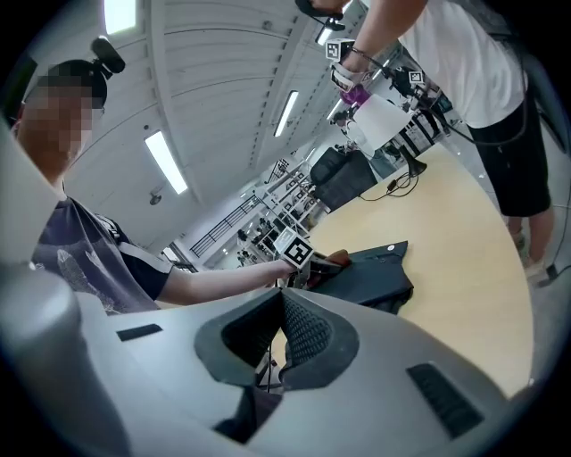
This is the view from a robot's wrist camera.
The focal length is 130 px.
pixel 236,118 vs pixel 215,162, which is further away
Return JSON.
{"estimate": "pixel 215,162"}

Need to know how much deeper pixel 198,199 is than pixel 285,292. Answer in m. Return JSON.
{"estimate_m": 2.94}

Length of the straight line joining pixel 285,292 and pixel 172,171 (m)? Return JSON.
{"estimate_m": 2.24}

how much deeper in the frame is pixel 172,171 than pixel 164,163
Answer in m. Return JSON.
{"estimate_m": 0.21}

Does pixel 309,282 lie beyond 0.6 m of the camera? Return JSON.
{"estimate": false}

Give the 3D distance separating pixel 164,163 and pixel 215,162. Answer in m. Return JSON.
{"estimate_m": 1.54}

